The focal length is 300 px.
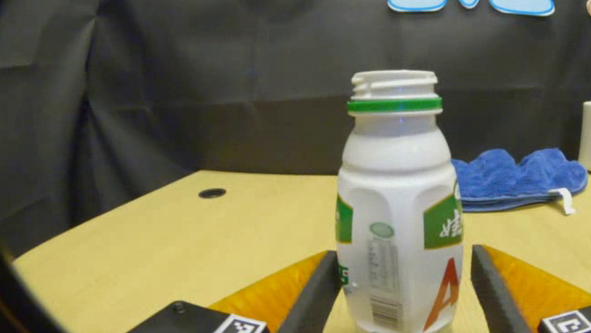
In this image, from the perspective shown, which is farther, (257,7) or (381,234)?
(257,7)

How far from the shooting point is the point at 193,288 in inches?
11.04

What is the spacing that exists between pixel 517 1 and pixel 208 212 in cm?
74.8

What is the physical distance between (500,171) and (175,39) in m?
0.807

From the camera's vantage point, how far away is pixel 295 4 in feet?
1.722

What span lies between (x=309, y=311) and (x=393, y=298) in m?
0.037

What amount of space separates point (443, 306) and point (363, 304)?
0.038 meters

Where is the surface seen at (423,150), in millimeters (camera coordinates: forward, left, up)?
(97, -46, 6)

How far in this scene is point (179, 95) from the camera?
26.95 inches

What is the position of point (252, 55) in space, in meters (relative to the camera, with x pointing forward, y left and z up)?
(0.587, 0.108, 0.260)

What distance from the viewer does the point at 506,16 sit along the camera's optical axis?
37.7cm

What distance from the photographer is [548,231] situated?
24.5 cm

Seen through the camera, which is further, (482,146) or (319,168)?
(319,168)

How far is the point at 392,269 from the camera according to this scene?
0.106 meters

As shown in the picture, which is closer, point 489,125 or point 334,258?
point 334,258

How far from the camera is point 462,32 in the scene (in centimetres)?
42.2

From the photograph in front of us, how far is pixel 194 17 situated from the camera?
2.019 feet
